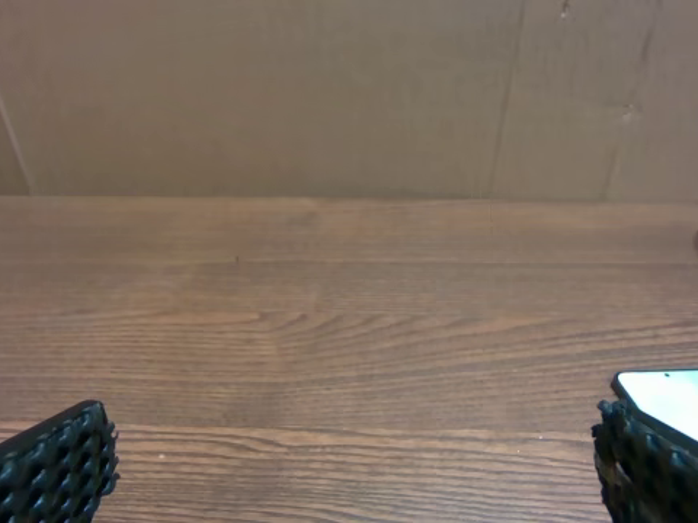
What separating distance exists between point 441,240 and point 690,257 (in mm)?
253

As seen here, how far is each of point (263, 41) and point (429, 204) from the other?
27.6 cm

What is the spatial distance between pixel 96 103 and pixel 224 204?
201 mm

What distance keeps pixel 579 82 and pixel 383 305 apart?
14.45 inches

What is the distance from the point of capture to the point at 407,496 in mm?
261

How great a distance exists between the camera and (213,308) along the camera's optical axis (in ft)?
1.350

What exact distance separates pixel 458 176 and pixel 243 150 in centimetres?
27.9

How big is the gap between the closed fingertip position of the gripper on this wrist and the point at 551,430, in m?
0.253

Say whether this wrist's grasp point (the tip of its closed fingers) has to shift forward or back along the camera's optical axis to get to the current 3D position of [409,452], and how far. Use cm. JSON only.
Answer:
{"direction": "forward", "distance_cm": 19.1}

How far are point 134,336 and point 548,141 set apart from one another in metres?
0.511

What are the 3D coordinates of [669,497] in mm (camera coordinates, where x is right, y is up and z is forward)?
(48, -36, 71)

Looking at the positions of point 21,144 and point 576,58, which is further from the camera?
point 21,144

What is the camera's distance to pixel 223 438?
0.967 ft

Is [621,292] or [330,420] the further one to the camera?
[621,292]

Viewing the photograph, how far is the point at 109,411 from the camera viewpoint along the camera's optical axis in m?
0.087

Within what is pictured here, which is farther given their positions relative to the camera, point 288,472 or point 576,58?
point 576,58

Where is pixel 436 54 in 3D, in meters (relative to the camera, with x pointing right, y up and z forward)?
(0.100, 0.236, 0.538)

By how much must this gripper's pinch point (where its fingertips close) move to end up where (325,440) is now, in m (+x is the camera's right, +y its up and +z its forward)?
(-0.013, -0.078, 0.198)

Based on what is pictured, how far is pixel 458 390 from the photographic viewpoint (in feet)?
1.082

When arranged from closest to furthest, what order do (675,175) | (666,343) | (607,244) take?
(666,343) → (607,244) → (675,175)

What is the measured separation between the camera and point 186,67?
0.557m

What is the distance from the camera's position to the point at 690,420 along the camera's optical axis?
29.5cm

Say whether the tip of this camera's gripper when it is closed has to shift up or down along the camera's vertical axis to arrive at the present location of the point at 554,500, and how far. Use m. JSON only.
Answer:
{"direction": "down", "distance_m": 0.098}

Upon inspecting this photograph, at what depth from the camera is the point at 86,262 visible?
1.583ft

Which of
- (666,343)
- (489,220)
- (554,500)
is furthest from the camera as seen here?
(489,220)

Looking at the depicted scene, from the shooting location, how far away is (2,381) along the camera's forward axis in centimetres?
33.6

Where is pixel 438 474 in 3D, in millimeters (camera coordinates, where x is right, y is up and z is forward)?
(52, -123, 273)
